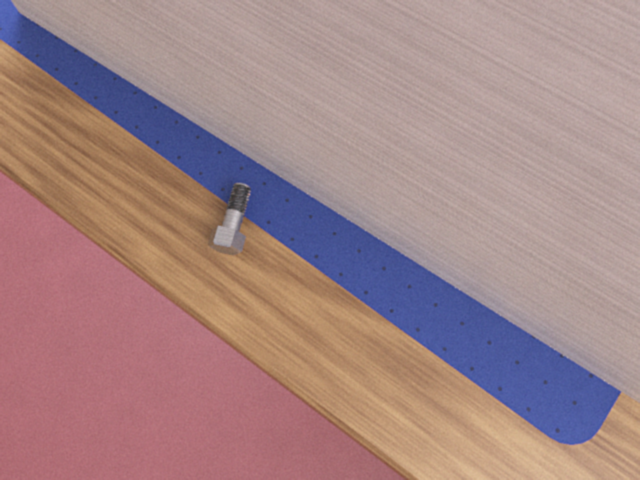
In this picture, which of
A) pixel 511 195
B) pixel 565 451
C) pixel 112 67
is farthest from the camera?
pixel 112 67

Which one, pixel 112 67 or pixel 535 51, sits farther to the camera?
pixel 112 67

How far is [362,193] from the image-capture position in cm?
22.7

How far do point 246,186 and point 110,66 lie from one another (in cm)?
9.1

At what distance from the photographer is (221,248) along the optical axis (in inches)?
9.78

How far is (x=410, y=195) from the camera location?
20.4cm

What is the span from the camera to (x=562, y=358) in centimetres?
24.0

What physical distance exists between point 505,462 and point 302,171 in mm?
135

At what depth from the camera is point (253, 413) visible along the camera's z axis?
916 mm

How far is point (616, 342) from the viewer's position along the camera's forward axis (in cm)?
20.2

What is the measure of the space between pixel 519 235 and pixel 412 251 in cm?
6.8

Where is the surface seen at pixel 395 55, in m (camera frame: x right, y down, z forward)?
(0.018, -0.044, 0.145)

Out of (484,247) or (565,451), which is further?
(565,451)

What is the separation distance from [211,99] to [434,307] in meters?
0.121

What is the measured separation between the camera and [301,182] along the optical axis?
25.7 cm

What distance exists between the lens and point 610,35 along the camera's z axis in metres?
0.104

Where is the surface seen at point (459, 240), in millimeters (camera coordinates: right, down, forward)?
(48, 0, 210)
